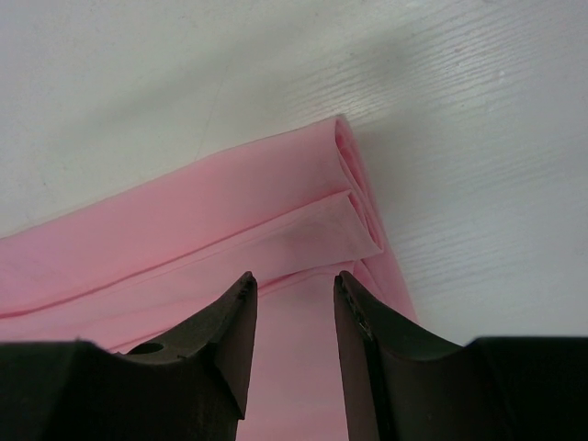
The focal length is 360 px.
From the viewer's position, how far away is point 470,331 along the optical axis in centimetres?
20.5

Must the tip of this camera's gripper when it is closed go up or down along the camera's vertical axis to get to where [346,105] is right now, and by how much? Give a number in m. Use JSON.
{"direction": "up", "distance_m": 0.081}

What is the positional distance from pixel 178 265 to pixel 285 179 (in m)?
0.092

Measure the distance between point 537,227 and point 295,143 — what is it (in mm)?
128

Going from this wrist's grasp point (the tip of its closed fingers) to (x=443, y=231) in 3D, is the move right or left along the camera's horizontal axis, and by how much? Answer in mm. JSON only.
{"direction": "right", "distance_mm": 78}

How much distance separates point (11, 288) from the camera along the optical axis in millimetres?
268

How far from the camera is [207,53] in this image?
0.606 ft

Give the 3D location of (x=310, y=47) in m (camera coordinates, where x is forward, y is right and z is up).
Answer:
(0.173, 0.006, 0.084)

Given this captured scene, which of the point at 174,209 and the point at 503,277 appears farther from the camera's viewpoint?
the point at 174,209

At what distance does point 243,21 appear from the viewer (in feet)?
0.576

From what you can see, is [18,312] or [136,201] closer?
[136,201]

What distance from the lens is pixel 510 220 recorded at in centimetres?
17.9

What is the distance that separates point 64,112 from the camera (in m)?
0.216

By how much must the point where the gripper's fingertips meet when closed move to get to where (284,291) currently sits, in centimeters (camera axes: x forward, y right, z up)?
(7.3, -0.7, -1.9)

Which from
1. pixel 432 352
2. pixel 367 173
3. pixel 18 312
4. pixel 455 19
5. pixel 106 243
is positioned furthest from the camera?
pixel 18 312

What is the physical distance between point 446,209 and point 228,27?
143 millimetres

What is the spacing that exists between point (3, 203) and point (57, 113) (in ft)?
0.292

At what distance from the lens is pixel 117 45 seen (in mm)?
194

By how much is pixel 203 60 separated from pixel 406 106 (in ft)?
0.347

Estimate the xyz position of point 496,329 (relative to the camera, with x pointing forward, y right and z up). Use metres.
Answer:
(0.201, 0.111, -0.060)

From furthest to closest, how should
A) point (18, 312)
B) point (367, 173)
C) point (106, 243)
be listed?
point (18, 312) > point (106, 243) > point (367, 173)

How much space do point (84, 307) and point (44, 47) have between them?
0.557 feet

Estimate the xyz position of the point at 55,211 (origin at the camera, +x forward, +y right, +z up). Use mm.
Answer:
(244, -166, 8)

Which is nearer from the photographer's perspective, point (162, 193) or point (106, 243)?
point (162, 193)

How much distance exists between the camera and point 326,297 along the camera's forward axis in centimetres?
21.6

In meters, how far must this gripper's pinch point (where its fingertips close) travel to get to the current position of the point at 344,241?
0.057

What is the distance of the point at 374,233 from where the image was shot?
0.195 m
